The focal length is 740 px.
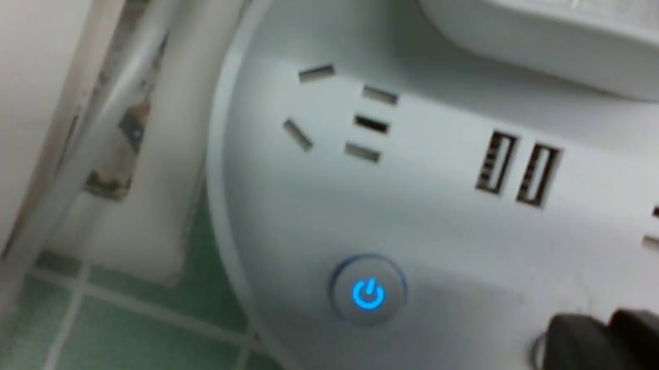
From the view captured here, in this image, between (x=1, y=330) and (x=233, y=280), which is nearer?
(x=233, y=280)

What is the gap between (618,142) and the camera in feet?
0.490

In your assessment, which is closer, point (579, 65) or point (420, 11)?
point (579, 65)

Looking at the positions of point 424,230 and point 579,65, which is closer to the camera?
point 579,65

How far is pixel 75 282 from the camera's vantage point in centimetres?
19.4

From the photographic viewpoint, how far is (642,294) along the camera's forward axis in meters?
0.151

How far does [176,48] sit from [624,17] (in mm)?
103

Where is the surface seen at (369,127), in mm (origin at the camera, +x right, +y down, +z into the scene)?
(8, -12, 155)

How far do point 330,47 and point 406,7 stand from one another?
0.057ft

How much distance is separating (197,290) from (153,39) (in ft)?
0.215

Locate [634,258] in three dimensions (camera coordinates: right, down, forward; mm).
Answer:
(61, 15, 151)

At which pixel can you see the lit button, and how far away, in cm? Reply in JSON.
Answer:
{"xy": [368, 294], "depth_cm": 15.7}

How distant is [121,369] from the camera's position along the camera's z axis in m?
0.194

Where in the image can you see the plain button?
(537, 355)

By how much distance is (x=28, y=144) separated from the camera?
0.157 metres

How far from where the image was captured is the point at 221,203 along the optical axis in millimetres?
163

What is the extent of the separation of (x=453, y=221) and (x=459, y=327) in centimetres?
2.2

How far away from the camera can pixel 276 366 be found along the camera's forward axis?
18.9 centimetres

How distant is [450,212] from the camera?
154 millimetres
